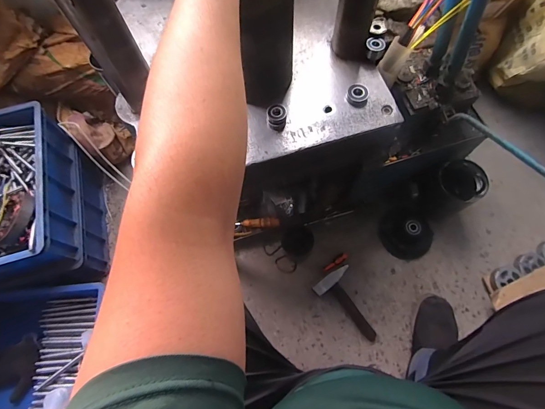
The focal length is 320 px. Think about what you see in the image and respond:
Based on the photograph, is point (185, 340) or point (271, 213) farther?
point (271, 213)

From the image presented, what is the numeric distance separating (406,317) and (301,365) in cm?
31.1

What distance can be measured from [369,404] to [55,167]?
2.821 feet

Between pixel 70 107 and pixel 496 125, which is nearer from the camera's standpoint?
pixel 70 107

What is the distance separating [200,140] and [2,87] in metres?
1.05

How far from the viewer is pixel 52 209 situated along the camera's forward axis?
2.505ft

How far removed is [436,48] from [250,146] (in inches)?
17.22

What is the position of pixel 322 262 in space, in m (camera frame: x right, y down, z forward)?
(0.141, 0.164, 0.924)

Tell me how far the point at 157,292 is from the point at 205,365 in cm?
4.9

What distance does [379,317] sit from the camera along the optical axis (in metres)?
0.88

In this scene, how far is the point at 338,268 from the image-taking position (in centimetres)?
91.8

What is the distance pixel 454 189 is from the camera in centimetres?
85.5

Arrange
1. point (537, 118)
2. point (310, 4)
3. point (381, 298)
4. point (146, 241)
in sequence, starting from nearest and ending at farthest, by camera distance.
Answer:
point (146, 241), point (310, 4), point (381, 298), point (537, 118)

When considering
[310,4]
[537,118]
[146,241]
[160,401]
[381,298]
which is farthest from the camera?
[537,118]

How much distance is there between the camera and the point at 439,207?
0.95 meters

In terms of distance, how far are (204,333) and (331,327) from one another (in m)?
0.76

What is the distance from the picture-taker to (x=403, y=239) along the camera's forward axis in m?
0.94

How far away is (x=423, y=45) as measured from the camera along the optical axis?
2.450 ft

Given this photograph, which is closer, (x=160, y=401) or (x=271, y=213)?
(x=160, y=401)

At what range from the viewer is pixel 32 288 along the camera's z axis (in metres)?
0.97

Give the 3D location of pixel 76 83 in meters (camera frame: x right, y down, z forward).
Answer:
(-0.545, -0.337, 0.889)

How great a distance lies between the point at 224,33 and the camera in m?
0.27

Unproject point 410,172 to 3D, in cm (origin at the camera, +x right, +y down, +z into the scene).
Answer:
(36.9, -8.7, 86.4)
